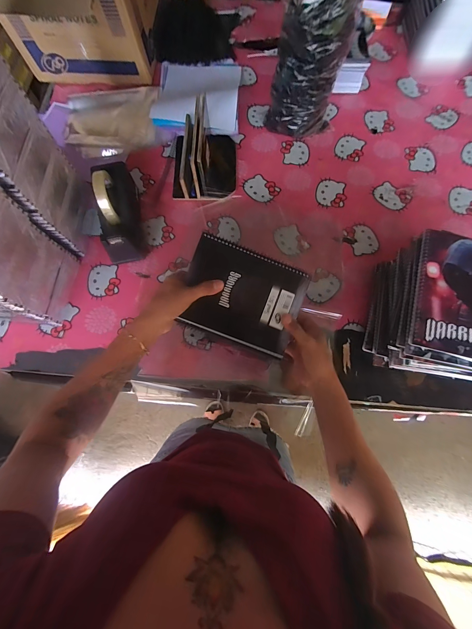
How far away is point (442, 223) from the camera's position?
2.190 ft

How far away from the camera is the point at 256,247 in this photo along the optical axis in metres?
0.66

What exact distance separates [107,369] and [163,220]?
0.42 m

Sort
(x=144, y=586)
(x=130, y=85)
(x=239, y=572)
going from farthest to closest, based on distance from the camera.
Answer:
(x=130, y=85) > (x=239, y=572) > (x=144, y=586)

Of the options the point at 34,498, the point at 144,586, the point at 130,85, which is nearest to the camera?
the point at 144,586

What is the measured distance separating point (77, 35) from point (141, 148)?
1.062 ft

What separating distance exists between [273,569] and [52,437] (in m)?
0.30

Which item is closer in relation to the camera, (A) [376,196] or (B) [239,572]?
(B) [239,572]

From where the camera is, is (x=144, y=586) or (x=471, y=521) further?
(x=471, y=521)

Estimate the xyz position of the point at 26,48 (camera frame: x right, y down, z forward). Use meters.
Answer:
(-0.571, -0.725, 0.754)

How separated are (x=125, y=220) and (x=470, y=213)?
81.9cm

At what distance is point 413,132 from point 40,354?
1.09m

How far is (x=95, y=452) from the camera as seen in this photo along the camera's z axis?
144.8 centimetres

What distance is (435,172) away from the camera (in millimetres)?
711

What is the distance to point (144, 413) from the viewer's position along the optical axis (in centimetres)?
140.2

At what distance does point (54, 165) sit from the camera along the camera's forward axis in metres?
0.54

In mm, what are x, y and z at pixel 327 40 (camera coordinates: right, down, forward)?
(174, -518, 524)

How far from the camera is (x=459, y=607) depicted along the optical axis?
0.93m

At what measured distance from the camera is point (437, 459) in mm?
1377

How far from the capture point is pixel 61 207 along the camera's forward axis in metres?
0.56

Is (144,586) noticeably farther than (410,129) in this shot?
No

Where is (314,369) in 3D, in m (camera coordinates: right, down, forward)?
(0.128, 0.090, 0.449)

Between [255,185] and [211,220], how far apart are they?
150mm
